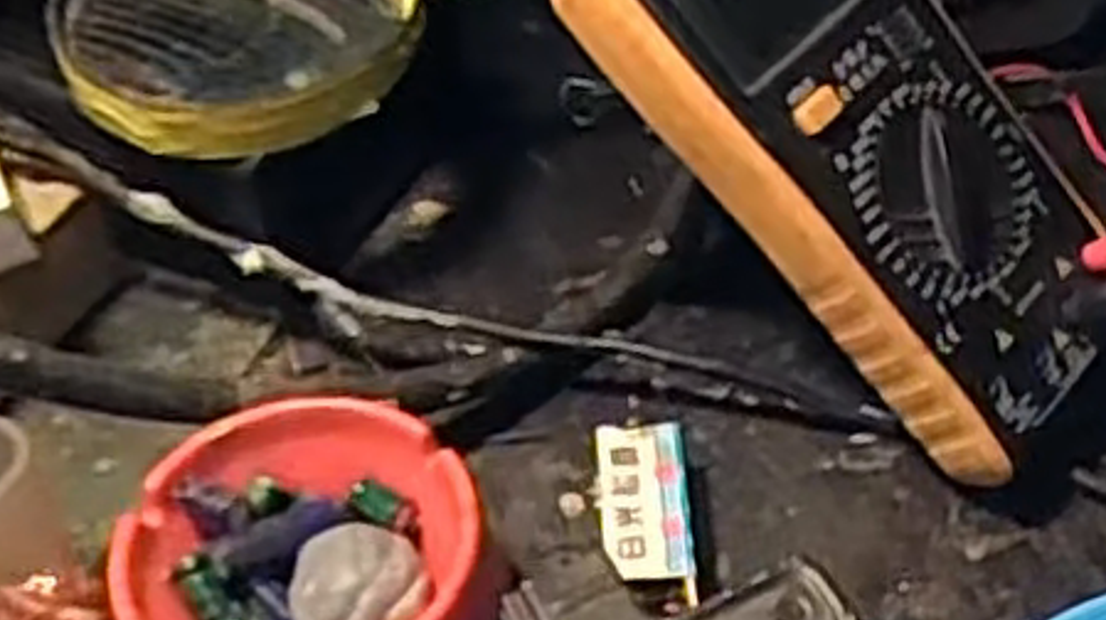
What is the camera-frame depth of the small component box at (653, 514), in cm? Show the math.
Edge pixels: (666, 421), (688, 606)
True span across the line of sight: about 4.7 cm
Span in pixels = sqrt((688 - 666)^2 + (606 - 421)^2) = 186 px
Focal length: about 1510 px
Distance = focal length * true span / span in pixels = 1510 * 4.7 / 186 = 38.2 cm
